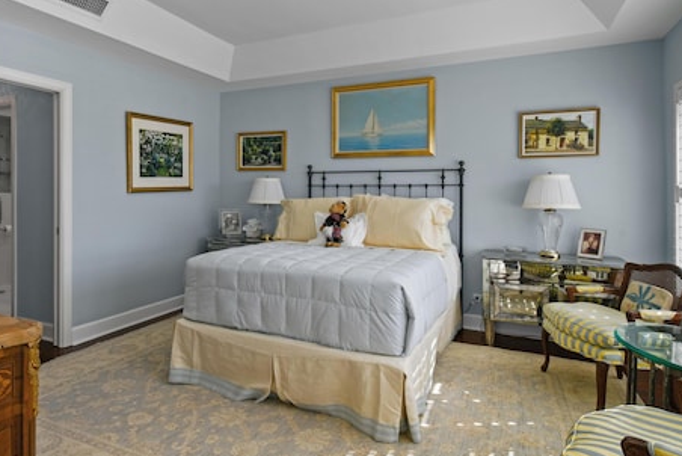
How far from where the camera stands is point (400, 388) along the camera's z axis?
262 centimetres

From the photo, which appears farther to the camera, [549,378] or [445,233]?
[445,233]

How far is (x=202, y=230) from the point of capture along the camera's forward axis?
5545mm

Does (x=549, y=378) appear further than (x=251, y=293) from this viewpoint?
Yes

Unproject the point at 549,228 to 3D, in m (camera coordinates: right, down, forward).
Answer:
(1.85, 0.00, 4.45)

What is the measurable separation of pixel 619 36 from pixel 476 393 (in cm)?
301

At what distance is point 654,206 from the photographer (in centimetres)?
417

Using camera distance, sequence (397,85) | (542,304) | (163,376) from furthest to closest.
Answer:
(397,85) > (542,304) > (163,376)

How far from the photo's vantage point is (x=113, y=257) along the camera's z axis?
4.32 metres

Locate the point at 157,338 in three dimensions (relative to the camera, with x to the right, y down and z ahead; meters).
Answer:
(-1.66, 1.00, 4.16)

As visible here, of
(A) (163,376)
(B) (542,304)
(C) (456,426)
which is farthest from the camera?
(B) (542,304)

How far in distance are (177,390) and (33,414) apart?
80.1 inches

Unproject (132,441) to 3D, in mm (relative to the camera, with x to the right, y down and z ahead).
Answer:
(-1122, 1140, 2470)

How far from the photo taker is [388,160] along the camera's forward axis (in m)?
5.02

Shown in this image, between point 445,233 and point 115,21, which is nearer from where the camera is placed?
point 115,21

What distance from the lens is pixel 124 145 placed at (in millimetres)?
4357

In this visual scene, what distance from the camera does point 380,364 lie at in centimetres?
266

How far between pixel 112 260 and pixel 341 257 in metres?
2.33

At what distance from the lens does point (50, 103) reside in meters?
3.92

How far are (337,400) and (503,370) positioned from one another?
1510 millimetres

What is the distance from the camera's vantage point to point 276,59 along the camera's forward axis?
493cm

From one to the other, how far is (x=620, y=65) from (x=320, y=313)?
11.0ft

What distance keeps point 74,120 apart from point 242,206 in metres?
2.25
